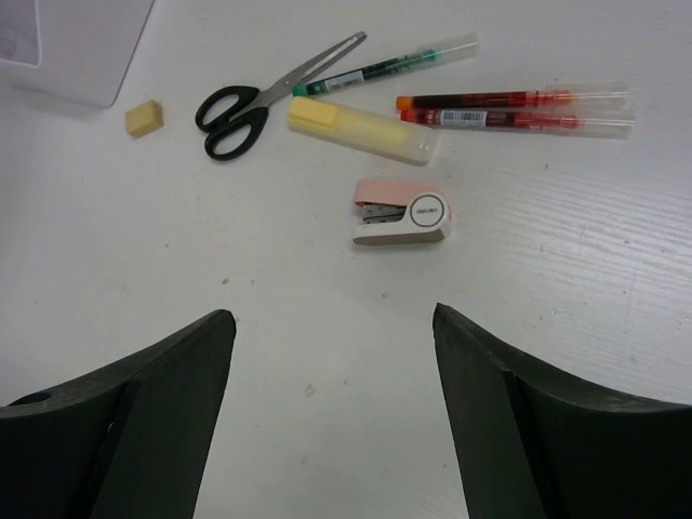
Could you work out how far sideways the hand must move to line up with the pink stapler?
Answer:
right: 0.040 m
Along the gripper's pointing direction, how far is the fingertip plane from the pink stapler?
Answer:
0.118 m
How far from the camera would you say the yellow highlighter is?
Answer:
0.307 m
